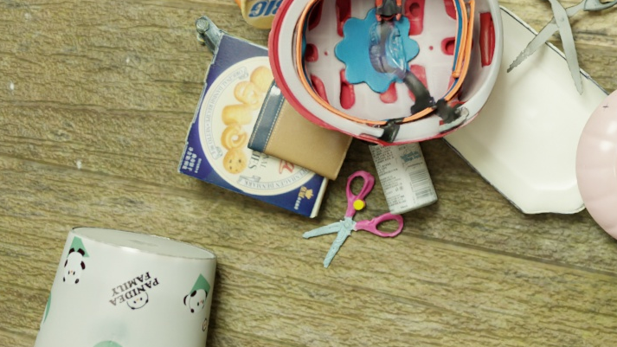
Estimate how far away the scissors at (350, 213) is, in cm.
97.7
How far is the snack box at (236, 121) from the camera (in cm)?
97.7
